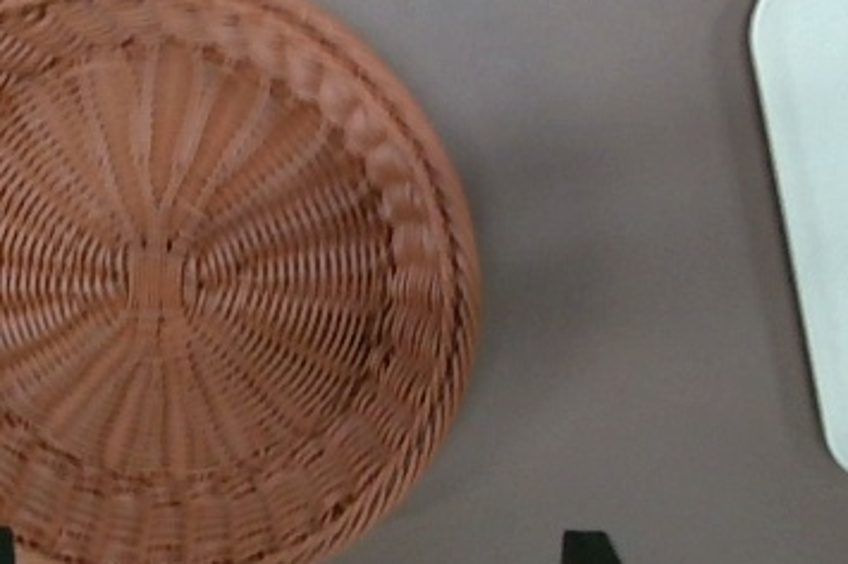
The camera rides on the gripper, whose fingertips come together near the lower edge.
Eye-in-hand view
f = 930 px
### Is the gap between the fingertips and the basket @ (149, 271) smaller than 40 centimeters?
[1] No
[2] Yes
2

